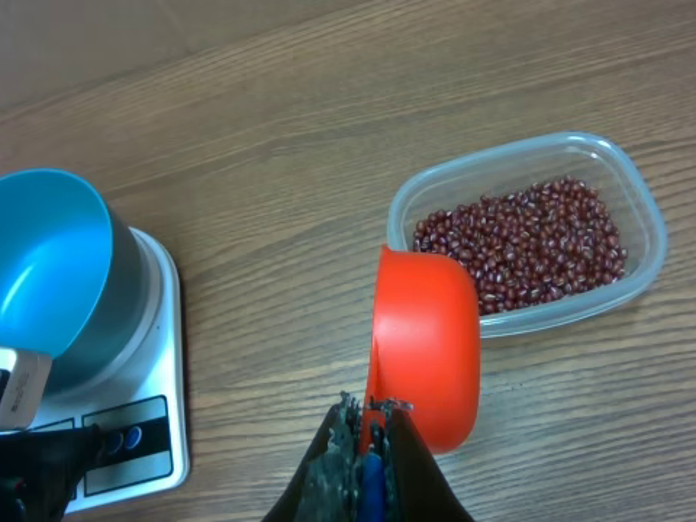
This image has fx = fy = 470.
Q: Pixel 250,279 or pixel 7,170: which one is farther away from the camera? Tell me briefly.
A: I think pixel 7,170.
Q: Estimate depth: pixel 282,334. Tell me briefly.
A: The camera is 36.9 cm from pixel 282,334.
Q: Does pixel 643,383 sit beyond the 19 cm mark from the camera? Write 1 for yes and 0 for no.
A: 1
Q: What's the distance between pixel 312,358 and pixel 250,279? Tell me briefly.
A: Roughly 8.9 cm.
